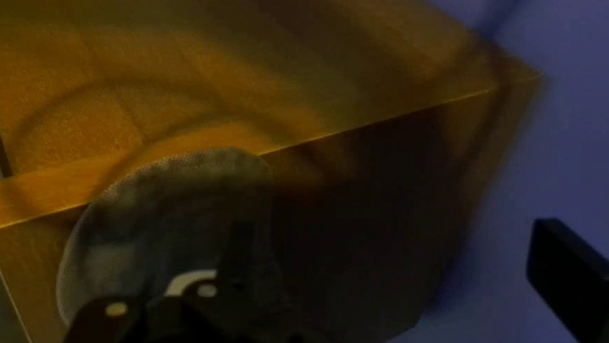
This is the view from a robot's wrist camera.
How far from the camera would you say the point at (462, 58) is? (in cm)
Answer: approximately 41.6 cm
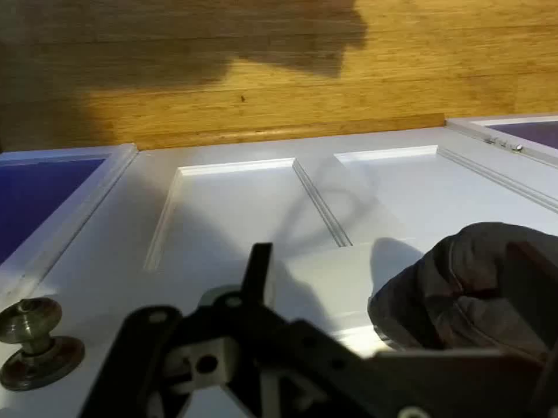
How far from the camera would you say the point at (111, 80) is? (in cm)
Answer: approximately 113.1 cm
